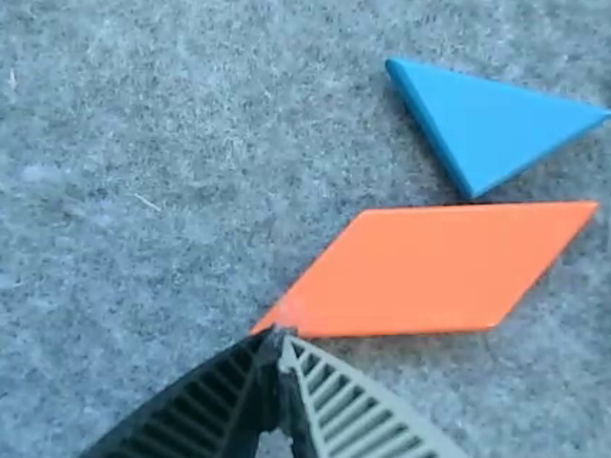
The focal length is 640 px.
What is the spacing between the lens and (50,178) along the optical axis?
138 mm

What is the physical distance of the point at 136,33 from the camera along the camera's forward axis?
14.2 cm

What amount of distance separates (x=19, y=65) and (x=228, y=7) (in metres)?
0.047

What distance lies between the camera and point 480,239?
0.418ft

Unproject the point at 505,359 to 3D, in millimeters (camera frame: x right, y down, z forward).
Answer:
(42, 27, 134)

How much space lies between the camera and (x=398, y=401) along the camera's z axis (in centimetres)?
10.1

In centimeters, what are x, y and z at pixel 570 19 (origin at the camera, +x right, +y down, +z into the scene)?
(5.8, -4.6, 14.3)

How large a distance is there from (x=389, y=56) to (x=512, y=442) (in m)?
0.085

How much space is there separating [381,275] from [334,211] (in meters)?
0.019

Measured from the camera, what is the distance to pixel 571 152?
0.139 meters

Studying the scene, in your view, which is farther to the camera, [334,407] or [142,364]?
[142,364]

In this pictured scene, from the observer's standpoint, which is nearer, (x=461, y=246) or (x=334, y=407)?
(x=334, y=407)

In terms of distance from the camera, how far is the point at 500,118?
13.1 cm

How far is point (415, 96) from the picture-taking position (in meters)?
0.132

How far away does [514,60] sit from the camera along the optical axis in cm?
14.2

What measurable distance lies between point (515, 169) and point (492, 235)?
0.014m

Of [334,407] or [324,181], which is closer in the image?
[334,407]
